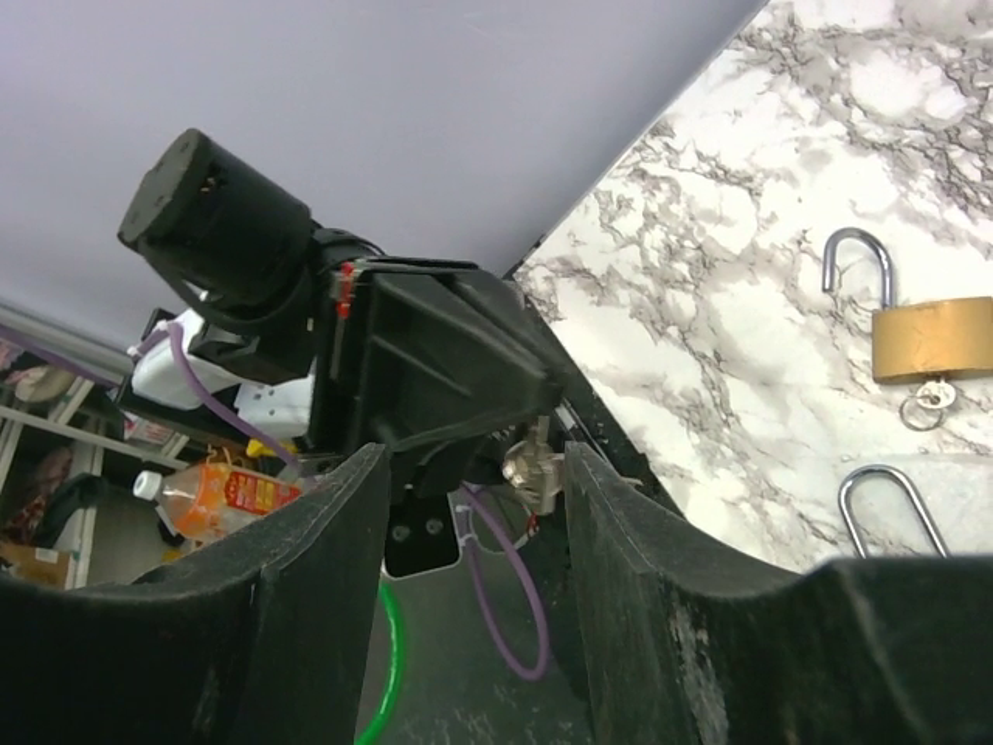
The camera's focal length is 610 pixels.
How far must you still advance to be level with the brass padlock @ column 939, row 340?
Approximately 17.9 centimeters.

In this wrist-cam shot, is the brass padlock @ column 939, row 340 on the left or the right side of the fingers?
Right.

